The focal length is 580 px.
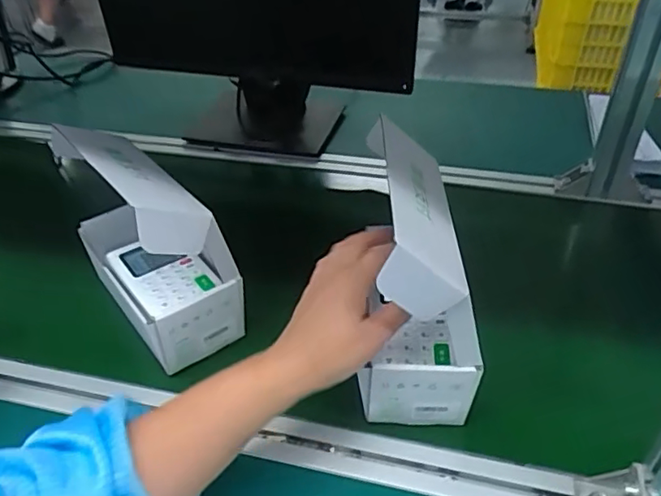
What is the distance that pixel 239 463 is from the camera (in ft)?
1.578

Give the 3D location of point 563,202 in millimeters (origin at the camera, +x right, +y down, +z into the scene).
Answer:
(301, -59, 749)

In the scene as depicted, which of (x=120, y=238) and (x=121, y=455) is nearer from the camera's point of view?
(x=121, y=455)

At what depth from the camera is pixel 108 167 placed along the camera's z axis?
51.2 cm

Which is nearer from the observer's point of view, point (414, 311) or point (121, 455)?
point (121, 455)

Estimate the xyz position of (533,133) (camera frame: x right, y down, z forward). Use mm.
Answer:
(370, -207, 1052)

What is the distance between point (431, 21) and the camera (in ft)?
8.858

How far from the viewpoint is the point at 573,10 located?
4.608ft

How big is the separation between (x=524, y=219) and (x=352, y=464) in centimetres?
41.5

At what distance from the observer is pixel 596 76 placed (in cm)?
143.2

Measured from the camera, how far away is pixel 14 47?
1.095 m

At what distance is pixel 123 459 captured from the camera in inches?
14.62

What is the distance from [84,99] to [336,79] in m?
0.534

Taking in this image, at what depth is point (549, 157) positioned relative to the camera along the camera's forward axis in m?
1.092

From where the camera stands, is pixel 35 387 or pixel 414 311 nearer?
pixel 414 311

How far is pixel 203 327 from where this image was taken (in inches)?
21.73

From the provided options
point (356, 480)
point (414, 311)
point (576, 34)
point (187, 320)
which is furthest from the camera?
point (576, 34)

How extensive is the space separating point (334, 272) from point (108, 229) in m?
0.292

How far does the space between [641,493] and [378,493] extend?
188mm

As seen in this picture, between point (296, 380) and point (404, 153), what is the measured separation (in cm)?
21.4

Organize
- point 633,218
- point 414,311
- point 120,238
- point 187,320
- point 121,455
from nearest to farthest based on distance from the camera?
point 121,455, point 414,311, point 187,320, point 120,238, point 633,218

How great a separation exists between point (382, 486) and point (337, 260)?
0.600 feet

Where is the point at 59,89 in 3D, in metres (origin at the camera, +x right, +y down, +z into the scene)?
(-0.494, -0.289, 1.055)
